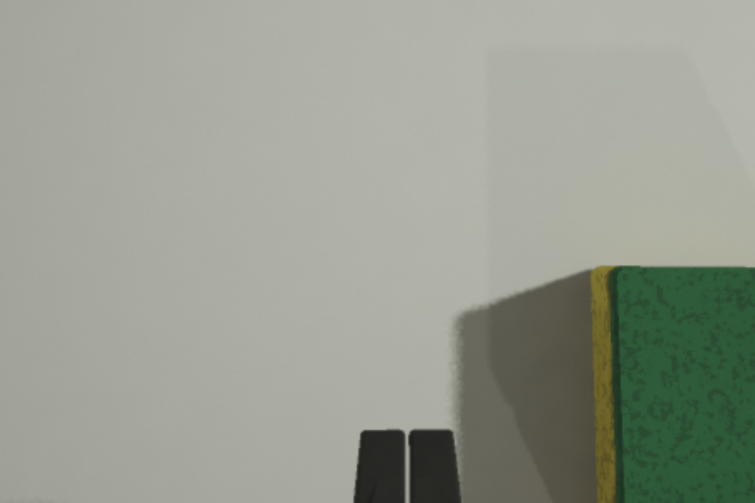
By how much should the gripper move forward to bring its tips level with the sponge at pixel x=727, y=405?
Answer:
about 42 mm
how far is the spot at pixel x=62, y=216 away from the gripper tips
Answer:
about 143 mm
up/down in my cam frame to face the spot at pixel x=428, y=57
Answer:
up
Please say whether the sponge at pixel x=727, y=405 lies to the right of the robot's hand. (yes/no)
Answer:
yes
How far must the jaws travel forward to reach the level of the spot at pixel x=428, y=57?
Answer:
about 105 mm
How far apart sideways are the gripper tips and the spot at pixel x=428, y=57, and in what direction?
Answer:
right by 7 mm
